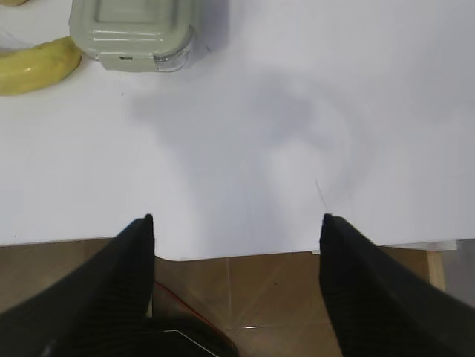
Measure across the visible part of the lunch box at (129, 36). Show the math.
Actual size: about 9.9 cm
Opposite edges: (71, 36), (194, 36)
Size in pixels = 194 - 71 = 123 px
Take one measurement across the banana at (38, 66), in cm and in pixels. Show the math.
Actual size: about 3.5 cm
Opposite edges: (34, 47), (44, 87)
Size in pixels = sqrt((44 - 34)^2 + (87 - 47)^2) = 41 px
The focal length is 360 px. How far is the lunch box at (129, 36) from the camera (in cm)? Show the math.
Depth = focal length * actual size / size in pixels = 360 * 9.9 / 123 = 29.0 cm
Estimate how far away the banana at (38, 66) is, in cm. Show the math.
Depth = focal length * actual size / size in pixels = 360 * 3.5 / 41 = 30.7 cm
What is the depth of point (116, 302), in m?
0.09
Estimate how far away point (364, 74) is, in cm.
35.0
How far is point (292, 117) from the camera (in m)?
0.34
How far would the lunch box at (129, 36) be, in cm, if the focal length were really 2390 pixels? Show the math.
Depth = focal length * actual size / size in pixels = 2390 * 9.9 / 123 = 192.4 cm
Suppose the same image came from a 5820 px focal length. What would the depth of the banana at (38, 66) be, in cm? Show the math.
Depth = focal length * actual size / size in pixels = 5820 * 3.5 / 41 = 496.8 cm
